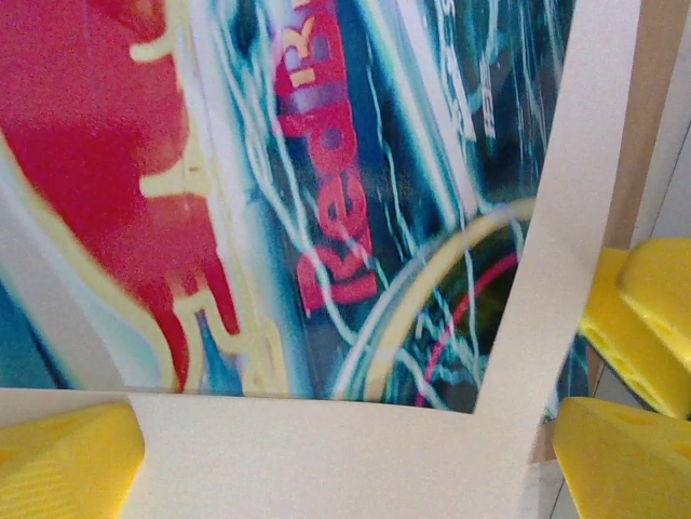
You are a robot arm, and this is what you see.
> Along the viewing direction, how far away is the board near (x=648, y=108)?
0.194 m
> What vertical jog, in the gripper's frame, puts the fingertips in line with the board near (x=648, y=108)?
0.050 m up
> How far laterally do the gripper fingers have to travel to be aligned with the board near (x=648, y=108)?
0.143 m to the right
